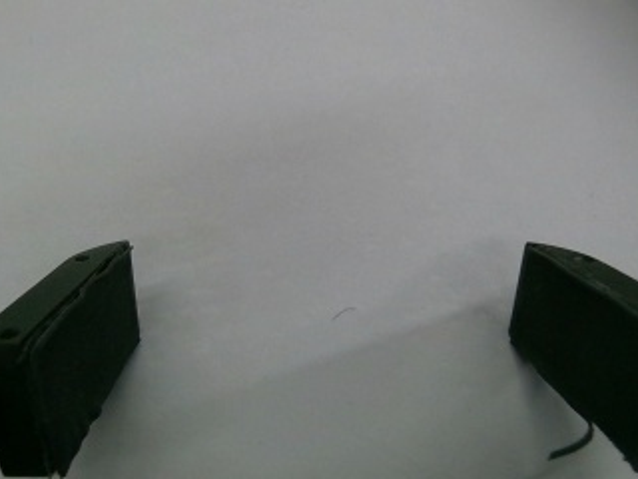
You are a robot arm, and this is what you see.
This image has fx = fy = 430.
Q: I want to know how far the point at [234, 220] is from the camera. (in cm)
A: 11.1
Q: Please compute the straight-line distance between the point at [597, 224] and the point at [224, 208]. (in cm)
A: 9.7
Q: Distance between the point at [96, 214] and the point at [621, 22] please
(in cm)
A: 17.9
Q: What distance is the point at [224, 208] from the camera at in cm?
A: 11.3
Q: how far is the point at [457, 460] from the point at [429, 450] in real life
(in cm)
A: 0.6
